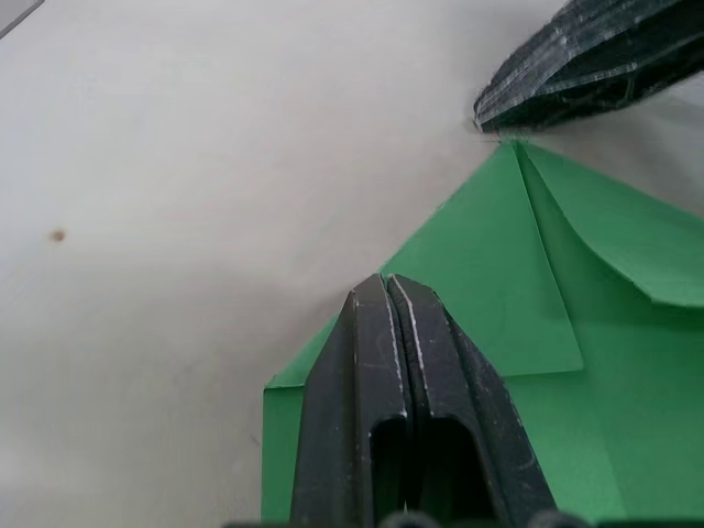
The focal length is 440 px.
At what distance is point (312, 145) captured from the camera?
132mm

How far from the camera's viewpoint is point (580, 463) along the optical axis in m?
0.093

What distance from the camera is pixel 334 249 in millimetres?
116

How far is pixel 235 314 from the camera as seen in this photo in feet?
0.348

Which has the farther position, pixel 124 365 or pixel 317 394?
pixel 124 365

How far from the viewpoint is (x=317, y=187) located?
12.5 centimetres

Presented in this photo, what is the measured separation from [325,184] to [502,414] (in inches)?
3.30

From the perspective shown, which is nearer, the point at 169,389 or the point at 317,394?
the point at 317,394

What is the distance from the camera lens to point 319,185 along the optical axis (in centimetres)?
12.5

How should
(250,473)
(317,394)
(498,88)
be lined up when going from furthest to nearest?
(498,88)
(250,473)
(317,394)

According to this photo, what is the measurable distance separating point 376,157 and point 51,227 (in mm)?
92

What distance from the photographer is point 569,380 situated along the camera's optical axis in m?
0.098

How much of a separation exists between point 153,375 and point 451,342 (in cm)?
7.0

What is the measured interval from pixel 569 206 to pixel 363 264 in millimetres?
59

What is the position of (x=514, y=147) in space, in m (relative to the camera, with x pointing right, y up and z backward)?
(0.051, 0.036, -0.136)

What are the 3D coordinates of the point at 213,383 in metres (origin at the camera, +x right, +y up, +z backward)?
(-0.032, -0.027, -0.098)

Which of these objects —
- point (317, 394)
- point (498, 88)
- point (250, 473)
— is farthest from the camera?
point (498, 88)

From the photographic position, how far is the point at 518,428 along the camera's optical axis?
60 mm

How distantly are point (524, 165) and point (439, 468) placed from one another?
0.102 m

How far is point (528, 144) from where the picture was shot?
0.450ft

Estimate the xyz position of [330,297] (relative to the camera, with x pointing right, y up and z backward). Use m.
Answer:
(-0.006, -0.009, -0.109)

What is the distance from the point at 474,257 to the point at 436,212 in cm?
2.0

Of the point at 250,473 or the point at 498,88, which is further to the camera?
the point at 498,88
